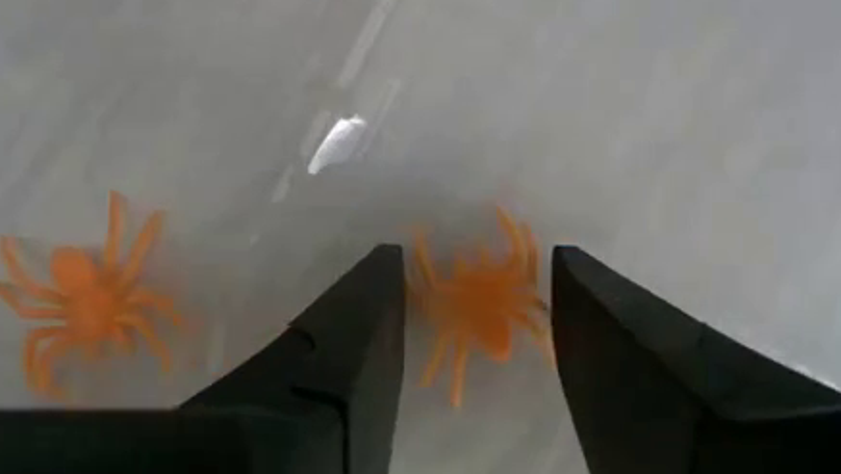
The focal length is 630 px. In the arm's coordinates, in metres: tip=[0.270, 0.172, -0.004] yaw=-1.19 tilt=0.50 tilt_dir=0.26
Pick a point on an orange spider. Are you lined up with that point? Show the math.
Orange spider: at (478, 305)
Spot straight below the gripper: (487, 282)
Error right in the picture ≈ -0.002 m
Error up in the picture ≈ -0.005 m
Picture right, in the arm's axes = (cos(yaw), sin(yaw)) = (cos(-1.19), sin(-1.19)) = (0.372, -0.928)
Picture up, in the arm's axes = (-sin(yaw), cos(yaw)) = (0.928, 0.372)
Move = error right × picture right + error up × picture up = -0.002 × (0.372, -0.928) + (-0.005) × (0.928, 0.372) = (-0.005, 0.000) m
New position = tip + move = (0.270, 0.172) + (-0.005, 0.000) = (0.265, 0.172) m
Distance to move = √((-0.005)² + 0.000²) = 0.005 m
Lined up (within 0.02 m)? 0.005 < 0.02, so yes
